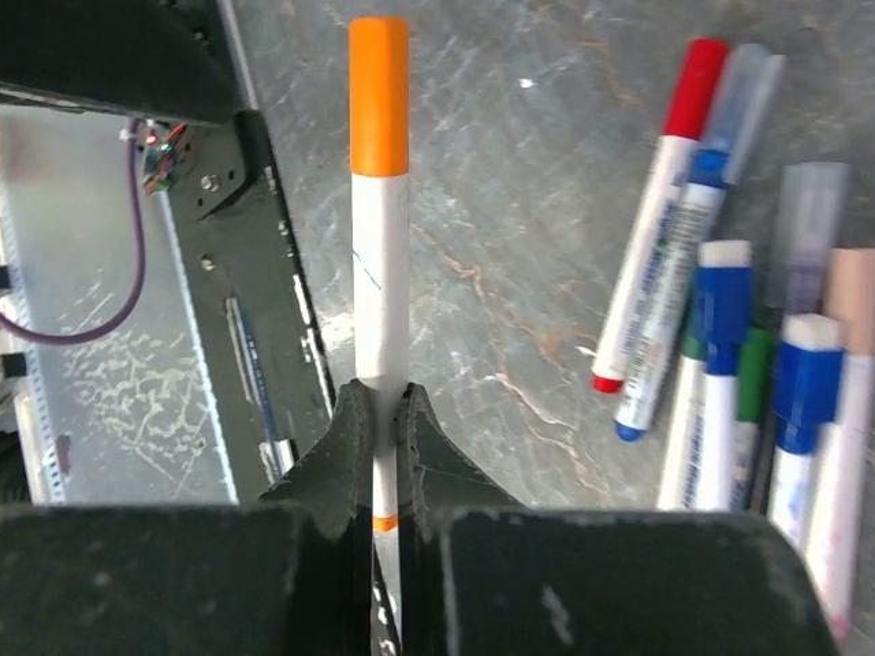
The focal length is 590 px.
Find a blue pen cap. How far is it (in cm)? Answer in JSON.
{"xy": [807, 369], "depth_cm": 16.5}
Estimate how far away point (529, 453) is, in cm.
25.2
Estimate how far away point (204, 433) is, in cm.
42.5
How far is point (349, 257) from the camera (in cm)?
31.5
